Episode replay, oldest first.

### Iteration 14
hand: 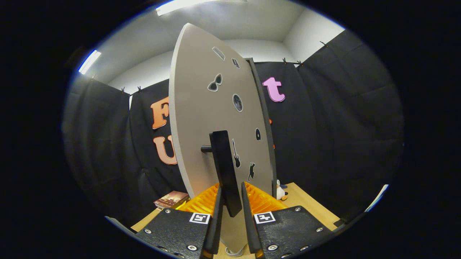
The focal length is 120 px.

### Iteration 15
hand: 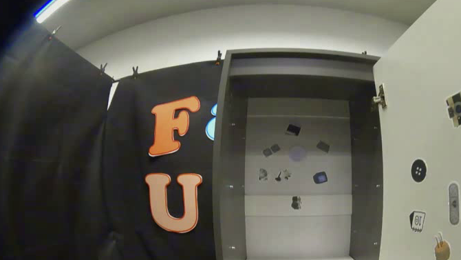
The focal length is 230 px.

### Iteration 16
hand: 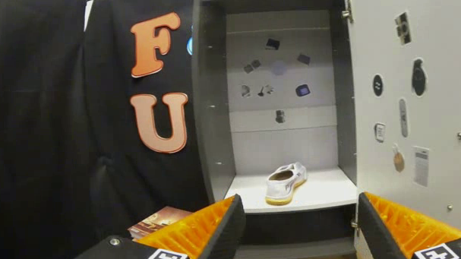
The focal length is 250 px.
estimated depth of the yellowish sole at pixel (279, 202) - 53.7 centimetres
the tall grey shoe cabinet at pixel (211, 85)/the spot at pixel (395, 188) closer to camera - the spot at pixel (395, 188)
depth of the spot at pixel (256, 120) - 75.6 centimetres
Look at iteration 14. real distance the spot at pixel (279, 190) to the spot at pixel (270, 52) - 171.0 centimetres
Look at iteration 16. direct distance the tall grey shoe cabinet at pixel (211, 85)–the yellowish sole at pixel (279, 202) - 35.4 centimetres
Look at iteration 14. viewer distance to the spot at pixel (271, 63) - 88.4 centimetres
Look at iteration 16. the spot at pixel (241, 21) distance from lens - 73.0 centimetres
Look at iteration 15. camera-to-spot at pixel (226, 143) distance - 50.7 centimetres
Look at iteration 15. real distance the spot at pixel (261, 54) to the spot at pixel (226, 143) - 26.1 centimetres
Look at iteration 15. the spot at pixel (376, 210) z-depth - 40.2 centimetres
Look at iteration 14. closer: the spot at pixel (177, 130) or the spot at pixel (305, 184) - the spot at pixel (177, 130)
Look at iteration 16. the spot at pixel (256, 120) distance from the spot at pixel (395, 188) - 48.1 centimetres
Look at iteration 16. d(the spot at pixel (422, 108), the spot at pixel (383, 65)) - 12.6 centimetres
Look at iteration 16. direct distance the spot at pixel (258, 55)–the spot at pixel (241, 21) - 14.3 centimetres
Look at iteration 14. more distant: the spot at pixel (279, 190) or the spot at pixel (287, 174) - the spot at pixel (287, 174)
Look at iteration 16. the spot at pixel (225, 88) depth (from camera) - 73.2 centimetres
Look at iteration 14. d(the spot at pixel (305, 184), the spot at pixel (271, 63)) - 131.2 centimetres
